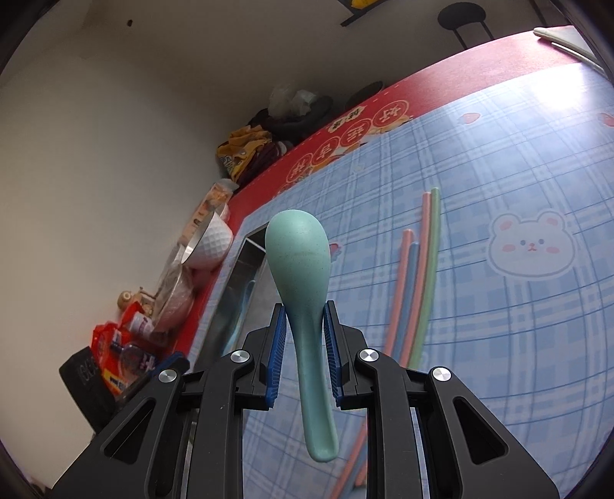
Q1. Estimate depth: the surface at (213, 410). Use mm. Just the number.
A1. 53

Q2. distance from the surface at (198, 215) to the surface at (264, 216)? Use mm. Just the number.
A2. 436

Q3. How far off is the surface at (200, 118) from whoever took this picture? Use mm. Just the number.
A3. 989

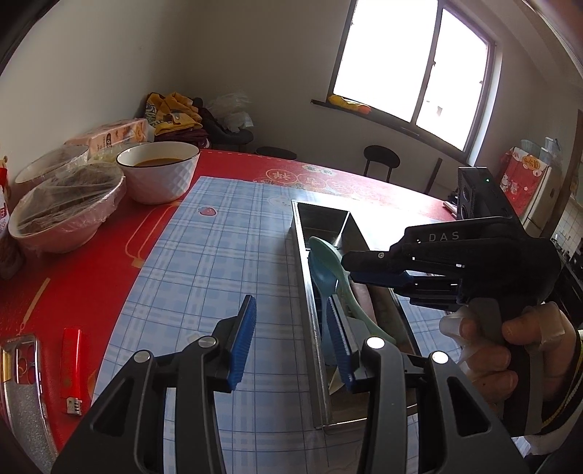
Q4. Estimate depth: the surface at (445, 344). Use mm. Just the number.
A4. 204

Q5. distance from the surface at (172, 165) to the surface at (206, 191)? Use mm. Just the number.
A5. 104

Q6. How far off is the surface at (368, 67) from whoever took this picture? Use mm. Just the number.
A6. 1071

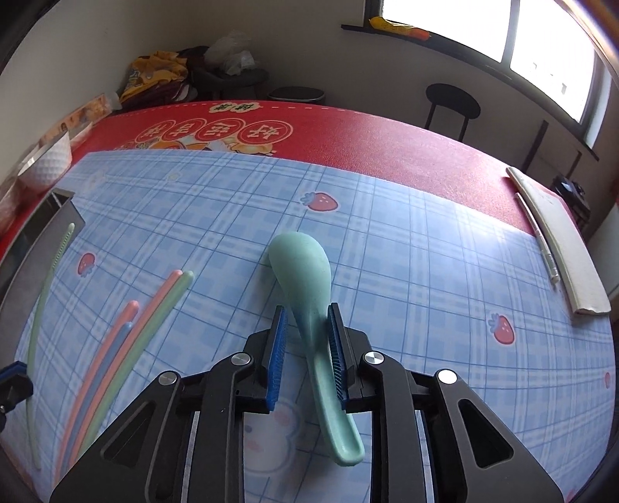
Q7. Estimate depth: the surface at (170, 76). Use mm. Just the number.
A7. 551

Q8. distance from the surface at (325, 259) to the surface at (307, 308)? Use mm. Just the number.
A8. 37

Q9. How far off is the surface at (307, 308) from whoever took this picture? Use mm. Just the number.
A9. 121

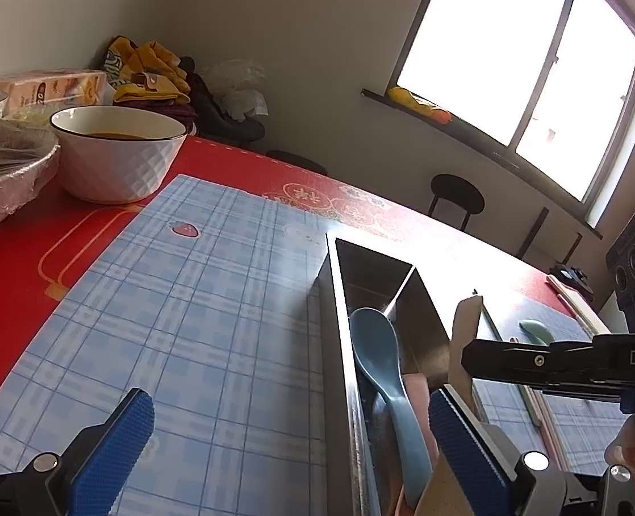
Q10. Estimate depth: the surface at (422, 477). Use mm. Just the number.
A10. 151

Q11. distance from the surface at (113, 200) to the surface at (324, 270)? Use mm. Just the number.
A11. 207

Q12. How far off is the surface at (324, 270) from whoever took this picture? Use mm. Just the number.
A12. 296

